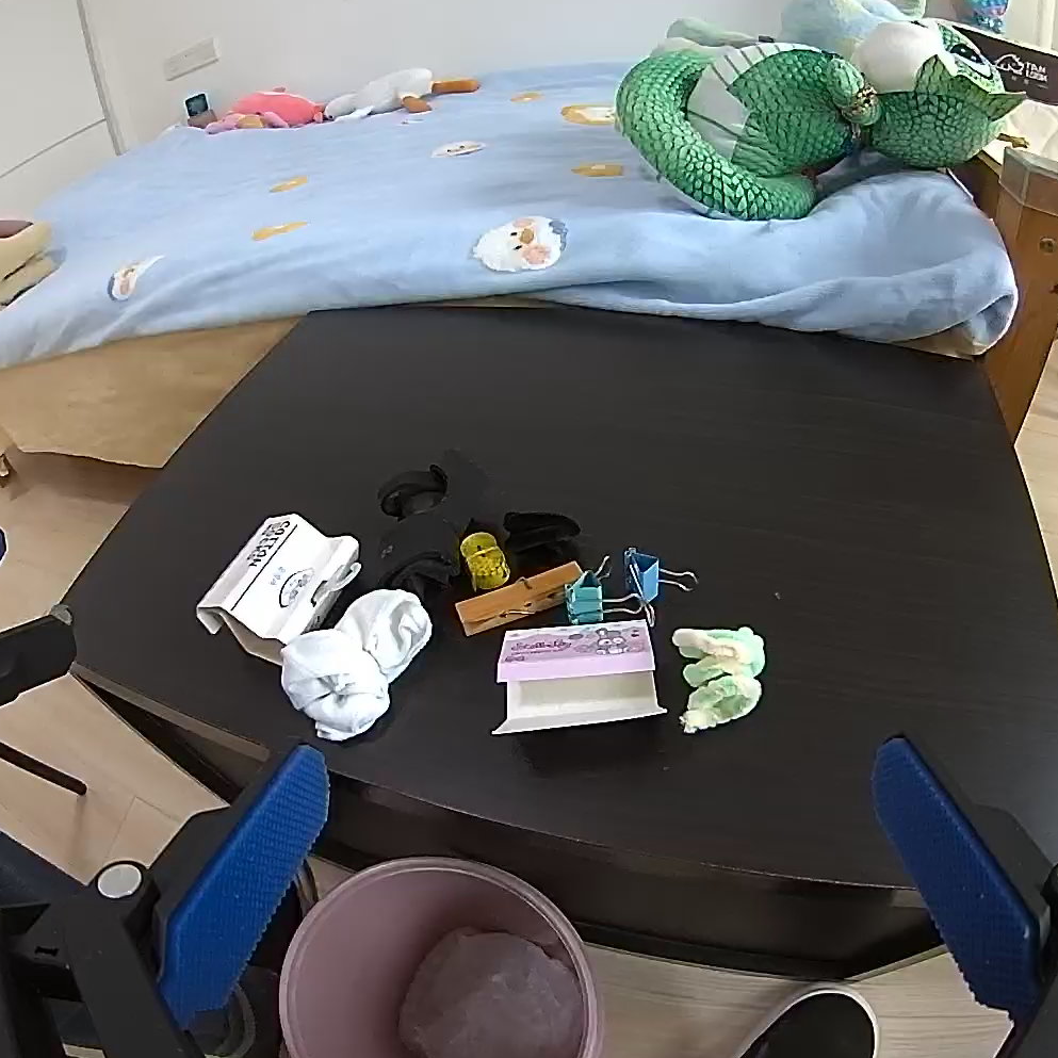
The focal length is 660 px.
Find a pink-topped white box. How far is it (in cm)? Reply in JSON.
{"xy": [583, 678], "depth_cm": 26.3}
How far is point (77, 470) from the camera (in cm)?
108.9
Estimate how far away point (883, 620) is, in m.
0.287
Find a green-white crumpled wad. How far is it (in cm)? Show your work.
Pixel: (717, 678)
Opposite edges: (717, 628), (727, 723)
Span in the image = √((727 - 717)² + (723 - 628)²) = 96 px
Real span ≈ 3.8 cm
Depth = focal length × real span / span in the image = 660 × 3.8 / 96 = 26.1 cm
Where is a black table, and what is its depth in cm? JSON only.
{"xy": [810, 462], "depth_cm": 36.2}
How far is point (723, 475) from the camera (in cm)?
36.0
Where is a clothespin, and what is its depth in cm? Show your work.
Pixel: (518, 597)
Opposite edges: (460, 621), (579, 578)
Span in the image = √((579 - 460)² + (621 - 578)²) = 127 px
Real span ≈ 5.7 cm
Depth = focal length × real span / span in the image = 660 × 5.7 / 127 = 29.6 cm
